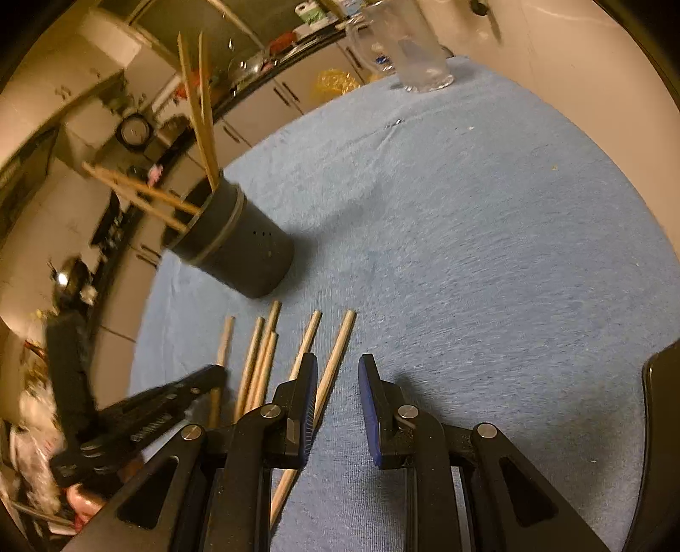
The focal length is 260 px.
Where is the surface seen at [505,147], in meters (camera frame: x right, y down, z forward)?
(0.149, -0.127, 0.166)

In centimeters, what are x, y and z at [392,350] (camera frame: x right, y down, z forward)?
(3.4, 3.5, 15.3)

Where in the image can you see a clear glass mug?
(414, 55)

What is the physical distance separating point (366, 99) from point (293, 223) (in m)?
0.261

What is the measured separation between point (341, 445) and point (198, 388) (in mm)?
118

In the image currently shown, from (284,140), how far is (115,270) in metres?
0.934

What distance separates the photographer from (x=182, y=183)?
1.214 meters

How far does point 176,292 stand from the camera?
35.6cm

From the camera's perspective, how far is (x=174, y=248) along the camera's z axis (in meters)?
0.167

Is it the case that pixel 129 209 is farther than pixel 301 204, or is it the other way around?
pixel 129 209

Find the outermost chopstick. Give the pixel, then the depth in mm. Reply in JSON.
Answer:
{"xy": [335, 356], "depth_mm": 166}

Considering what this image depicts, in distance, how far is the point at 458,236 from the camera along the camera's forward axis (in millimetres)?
161

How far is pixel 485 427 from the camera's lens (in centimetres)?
6.5

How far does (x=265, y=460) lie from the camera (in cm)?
6.2

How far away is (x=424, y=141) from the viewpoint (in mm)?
217

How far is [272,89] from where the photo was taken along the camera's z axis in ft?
3.288

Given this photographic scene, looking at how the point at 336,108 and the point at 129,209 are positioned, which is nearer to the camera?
the point at 336,108

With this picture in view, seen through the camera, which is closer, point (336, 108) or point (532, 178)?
point (532, 178)

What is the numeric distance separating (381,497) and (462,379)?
8.3 cm
